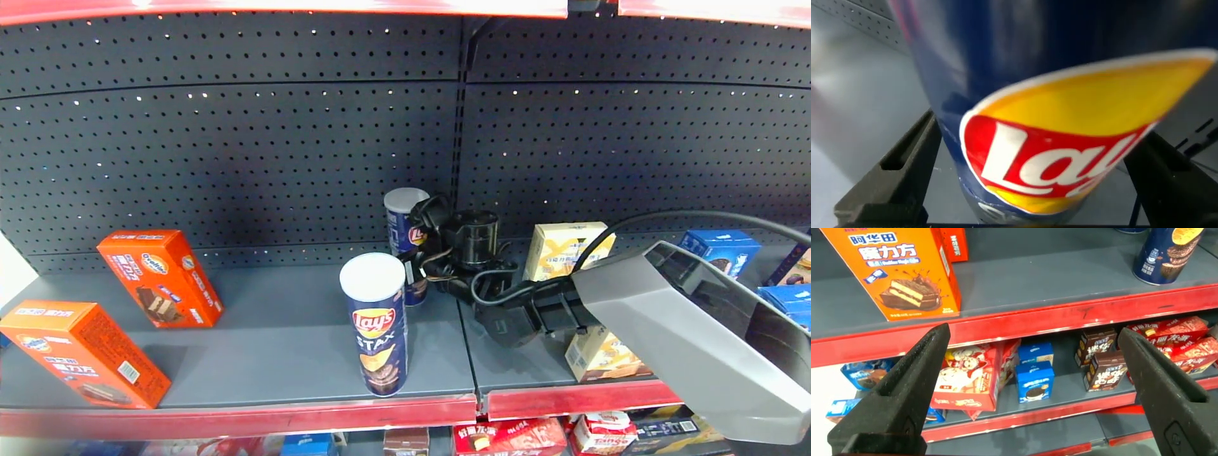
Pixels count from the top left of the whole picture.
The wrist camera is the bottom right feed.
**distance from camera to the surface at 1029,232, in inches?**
17.9 in, roughly.

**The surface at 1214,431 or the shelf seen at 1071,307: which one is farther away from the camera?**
The shelf seen at 1071,307 lies farther out.

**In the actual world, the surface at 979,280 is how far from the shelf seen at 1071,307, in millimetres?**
About 151 mm, straight-line.

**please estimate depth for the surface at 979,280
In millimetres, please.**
Looks like 354 mm.

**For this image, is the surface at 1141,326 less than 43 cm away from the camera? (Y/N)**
N

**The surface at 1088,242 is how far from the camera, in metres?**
Around 0.422 m.

